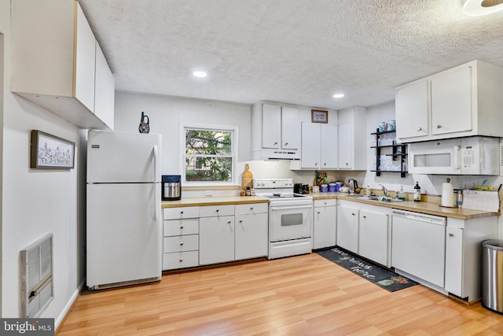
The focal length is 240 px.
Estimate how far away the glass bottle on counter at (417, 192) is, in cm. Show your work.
Endpoints: (417, 181), (417, 201)
True span ≈ 27.8 cm
Apparent span = 201 - 181 = 20 px
Depth = focal length * true span / apparent span = 240 * 27.8 / 20 = 333.6 cm
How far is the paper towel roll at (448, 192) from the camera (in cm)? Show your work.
Endpoints: (447, 180), (447, 207)
True span ≈ 30.9 cm
Apparent span = 207 - 180 = 27 px
Depth = focal length * true span / apparent span = 240 * 30.9 / 27 = 274.7 cm
